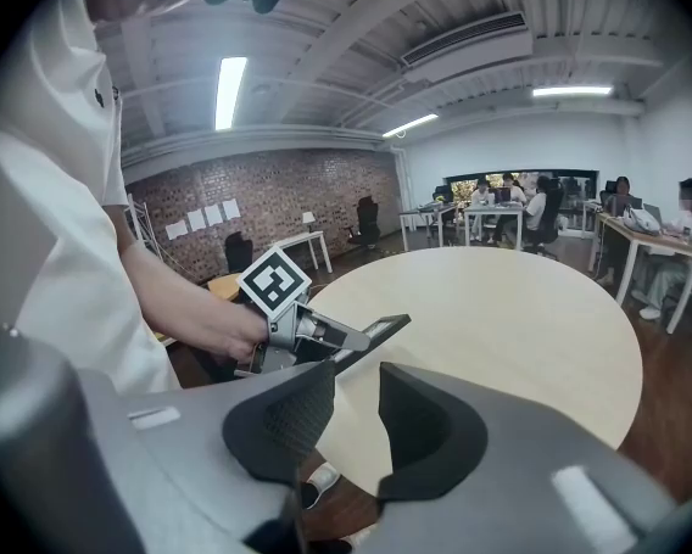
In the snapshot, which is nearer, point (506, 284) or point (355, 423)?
point (355, 423)

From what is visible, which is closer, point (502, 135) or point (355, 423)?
point (355, 423)

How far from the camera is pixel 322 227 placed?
10.230 feet

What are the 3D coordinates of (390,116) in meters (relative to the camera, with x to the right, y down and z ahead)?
(0.746, -2.920, 2.686)

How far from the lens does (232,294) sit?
85.8cm

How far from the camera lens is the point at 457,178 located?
10.643 ft

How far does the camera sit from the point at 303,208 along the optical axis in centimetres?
286.1

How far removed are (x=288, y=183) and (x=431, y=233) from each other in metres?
2.88

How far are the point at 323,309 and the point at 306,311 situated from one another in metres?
0.34

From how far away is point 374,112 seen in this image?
2.34 meters

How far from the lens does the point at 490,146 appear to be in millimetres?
2423

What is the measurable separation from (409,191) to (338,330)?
4729 mm

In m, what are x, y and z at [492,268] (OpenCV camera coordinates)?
(0.491, -0.032, 0.514)

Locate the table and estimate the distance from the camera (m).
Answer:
(507, 313), 0.324 m

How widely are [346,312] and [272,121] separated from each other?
2.85 meters

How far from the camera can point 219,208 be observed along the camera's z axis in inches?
82.80

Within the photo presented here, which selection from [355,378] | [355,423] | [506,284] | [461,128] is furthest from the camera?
[461,128]

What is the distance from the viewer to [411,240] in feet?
11.32
